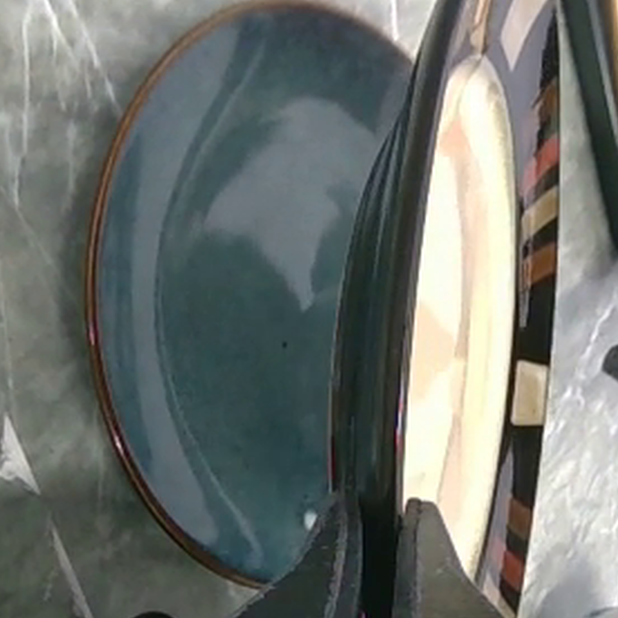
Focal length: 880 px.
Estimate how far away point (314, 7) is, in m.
0.302
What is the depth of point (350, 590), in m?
0.101
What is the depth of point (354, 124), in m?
0.343
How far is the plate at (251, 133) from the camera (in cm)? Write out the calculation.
Physical size ≈ 17.9 cm
Edge pixels: (174, 537), (279, 1)
Size in the image = √((279 - 174)² + (537 - 1)²) = 546 px
Depth = focal length · physical size / size in the image = 880 · 17.9 / 546 = 28.8 cm
